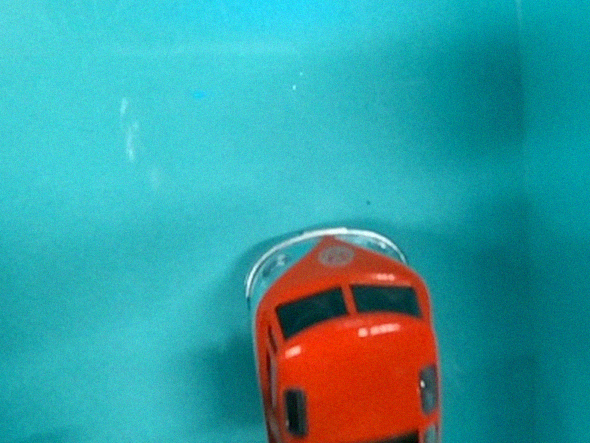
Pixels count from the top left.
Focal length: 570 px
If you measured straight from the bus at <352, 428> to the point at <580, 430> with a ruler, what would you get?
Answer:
~10.1 centimetres
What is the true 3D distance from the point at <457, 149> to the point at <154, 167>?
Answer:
~9.2 centimetres
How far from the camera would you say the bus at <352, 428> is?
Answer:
~12.9 centimetres
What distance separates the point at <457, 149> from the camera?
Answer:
~17.9 centimetres
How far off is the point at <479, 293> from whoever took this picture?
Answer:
~19.3 centimetres
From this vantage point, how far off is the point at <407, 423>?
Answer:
~13.0 centimetres
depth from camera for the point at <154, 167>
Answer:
~17.0 centimetres
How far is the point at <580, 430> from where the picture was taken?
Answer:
~18.0 centimetres
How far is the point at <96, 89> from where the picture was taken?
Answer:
~16.3 centimetres
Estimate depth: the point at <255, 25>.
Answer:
~16.4 centimetres
